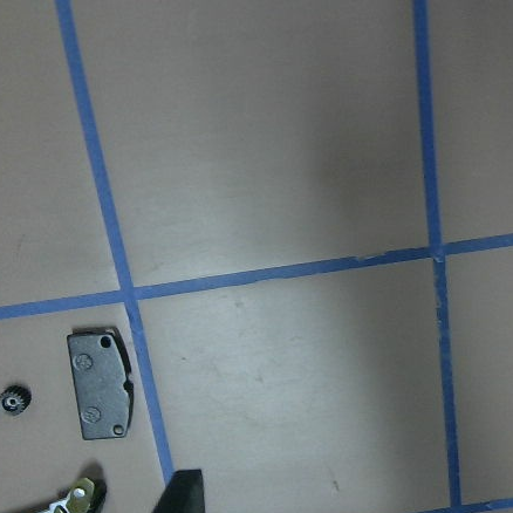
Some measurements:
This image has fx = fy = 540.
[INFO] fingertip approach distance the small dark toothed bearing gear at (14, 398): 0.258 metres
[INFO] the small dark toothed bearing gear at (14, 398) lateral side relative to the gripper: left
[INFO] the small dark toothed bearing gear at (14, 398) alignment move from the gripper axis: 0.258 metres to the left / 0.063 metres down
